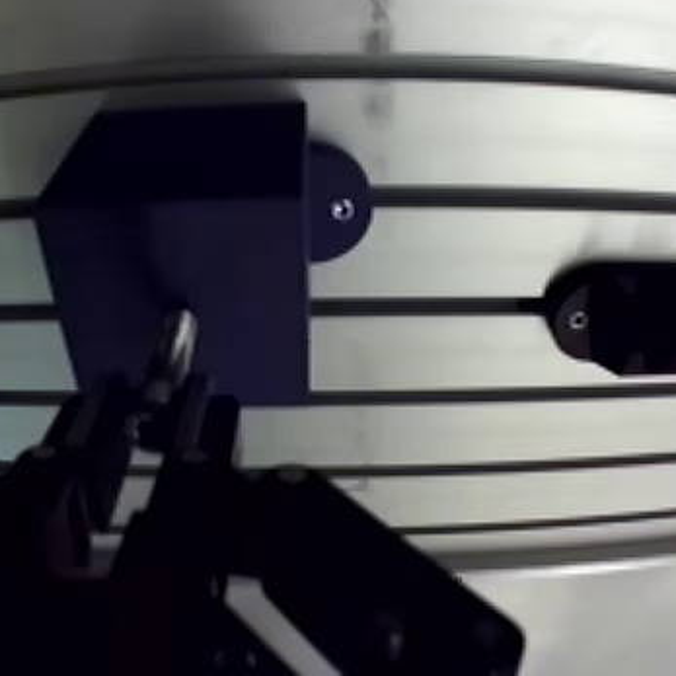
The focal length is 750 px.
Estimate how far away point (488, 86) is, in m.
0.240
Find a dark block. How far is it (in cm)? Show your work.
Pixel: (170, 211)
Opposite edges: (48, 257), (307, 253)
Span in pixels = sqrt((307 - 48)**2 + (257 - 253)**2) = 259 px
Real span ~ 7.3 cm
Distance = focal length * real span / span in pixels = 750 * 7.3 / 259 = 21.1 cm
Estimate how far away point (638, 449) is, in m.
0.349
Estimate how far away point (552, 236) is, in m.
0.276
